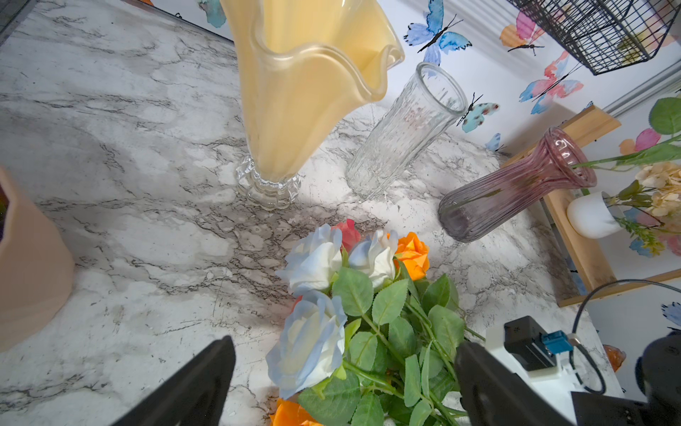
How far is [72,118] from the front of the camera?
273 millimetres

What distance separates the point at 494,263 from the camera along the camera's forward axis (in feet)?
1.63

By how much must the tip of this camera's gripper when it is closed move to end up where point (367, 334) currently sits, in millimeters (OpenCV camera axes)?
(21, 49, 122)

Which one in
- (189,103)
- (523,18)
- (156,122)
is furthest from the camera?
(523,18)

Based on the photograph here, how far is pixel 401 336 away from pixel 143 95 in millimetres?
422

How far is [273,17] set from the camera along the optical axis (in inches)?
8.28

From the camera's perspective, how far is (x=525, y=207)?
381 mm

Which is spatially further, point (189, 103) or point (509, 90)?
point (509, 90)

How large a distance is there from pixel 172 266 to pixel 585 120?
84.2cm

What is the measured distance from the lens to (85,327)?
21.4cm

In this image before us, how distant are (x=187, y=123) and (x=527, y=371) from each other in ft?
1.53

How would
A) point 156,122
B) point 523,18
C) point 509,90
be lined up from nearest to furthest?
point 156,122 < point 523,18 < point 509,90

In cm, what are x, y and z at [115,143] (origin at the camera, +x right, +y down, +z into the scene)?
(-26.8, -8.2, 28.1)

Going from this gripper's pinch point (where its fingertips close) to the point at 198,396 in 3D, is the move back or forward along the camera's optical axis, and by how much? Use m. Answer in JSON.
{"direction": "back", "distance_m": 0.017}

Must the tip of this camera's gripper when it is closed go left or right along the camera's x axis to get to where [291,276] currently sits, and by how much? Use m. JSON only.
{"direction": "left", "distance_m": 0.044}

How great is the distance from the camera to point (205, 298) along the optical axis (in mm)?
259

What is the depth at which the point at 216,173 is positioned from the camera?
0.32 meters

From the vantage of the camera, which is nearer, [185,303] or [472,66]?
[185,303]

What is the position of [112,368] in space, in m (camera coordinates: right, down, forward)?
(-0.206, 0.125, 0.211)

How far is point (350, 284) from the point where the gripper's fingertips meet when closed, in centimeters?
11.3

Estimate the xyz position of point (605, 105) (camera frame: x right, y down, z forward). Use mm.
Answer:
(694, -279, 631)

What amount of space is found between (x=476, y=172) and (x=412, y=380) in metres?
0.55

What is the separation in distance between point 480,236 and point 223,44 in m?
0.56

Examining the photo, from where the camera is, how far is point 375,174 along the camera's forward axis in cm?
36.5

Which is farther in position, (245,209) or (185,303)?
(245,209)

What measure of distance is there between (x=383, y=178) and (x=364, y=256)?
0.565ft

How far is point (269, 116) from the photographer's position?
7.71 inches
